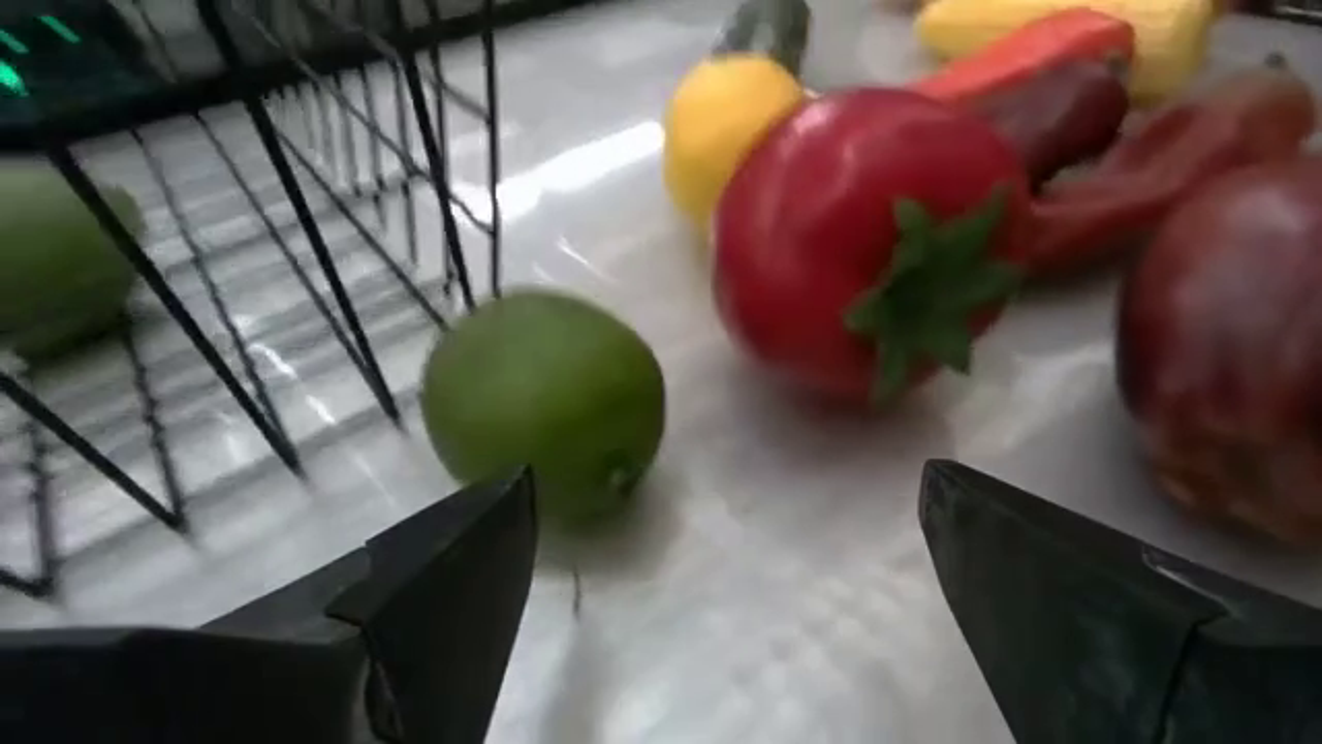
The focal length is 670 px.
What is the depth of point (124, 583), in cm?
14.0
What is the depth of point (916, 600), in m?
0.135
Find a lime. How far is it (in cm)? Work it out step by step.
Pixel: (542, 399)
Edge pixels: (432, 351), (657, 449)
Size in pixels = sqrt((657 - 432)**2 + (449 - 351)**2) = 245 px
Real size ~ 4.9 cm
Distance from the camera = focal length * real size / size in pixels = 670 * 4.9 / 245 = 13.4 cm
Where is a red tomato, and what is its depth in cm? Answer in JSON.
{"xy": [868, 236], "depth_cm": 13.1}
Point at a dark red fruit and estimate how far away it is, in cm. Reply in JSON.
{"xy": [1230, 329], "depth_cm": 11.5}
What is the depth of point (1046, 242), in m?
0.185
